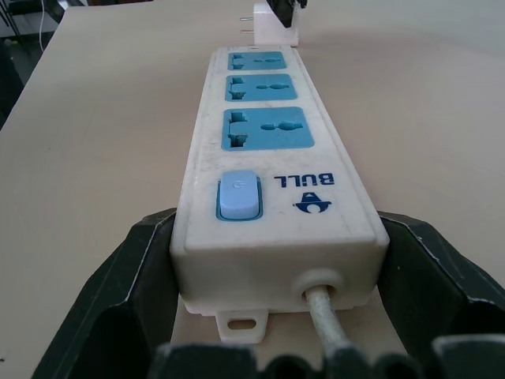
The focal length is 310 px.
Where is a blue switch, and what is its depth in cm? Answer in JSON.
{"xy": [239, 199], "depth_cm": 8.3}
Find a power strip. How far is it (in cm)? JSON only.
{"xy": [278, 220], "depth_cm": 8.1}
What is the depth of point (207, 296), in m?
0.084
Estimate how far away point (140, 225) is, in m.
0.079
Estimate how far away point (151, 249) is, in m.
0.070
